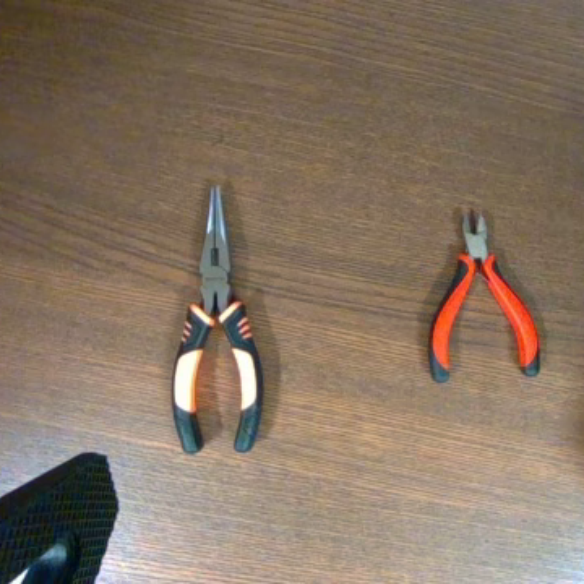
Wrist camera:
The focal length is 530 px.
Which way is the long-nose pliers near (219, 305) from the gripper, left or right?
Left

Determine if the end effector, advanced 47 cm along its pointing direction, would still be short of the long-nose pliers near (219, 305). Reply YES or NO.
NO

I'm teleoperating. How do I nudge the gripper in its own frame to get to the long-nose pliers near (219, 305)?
Left 9.0 cm, down 7.8 cm, forward 21.8 cm

